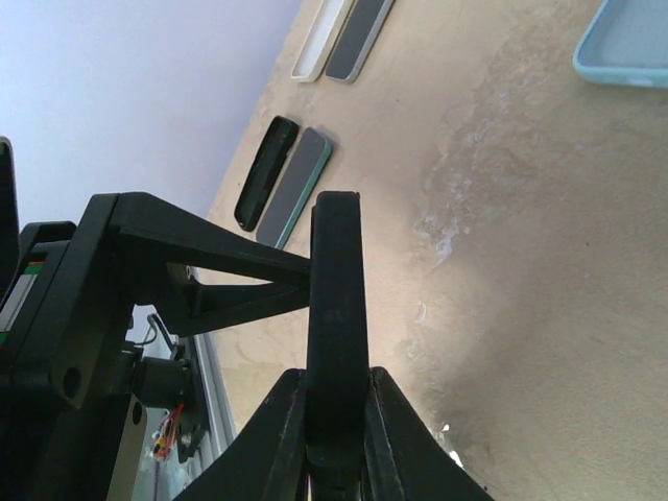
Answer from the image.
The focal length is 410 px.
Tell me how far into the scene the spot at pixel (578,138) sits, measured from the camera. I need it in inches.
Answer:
Looks like 7.9 inches.
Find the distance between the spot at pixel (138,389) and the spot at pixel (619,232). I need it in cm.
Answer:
About 51.6 centimeters, straight-line.
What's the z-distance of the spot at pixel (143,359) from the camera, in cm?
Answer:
Looks like 51.9 centimeters.
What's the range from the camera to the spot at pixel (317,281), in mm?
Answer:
Maybe 93 millimeters.
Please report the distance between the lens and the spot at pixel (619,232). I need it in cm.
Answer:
It's about 17.5 centimeters away.
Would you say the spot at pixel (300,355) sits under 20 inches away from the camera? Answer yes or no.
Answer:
Yes
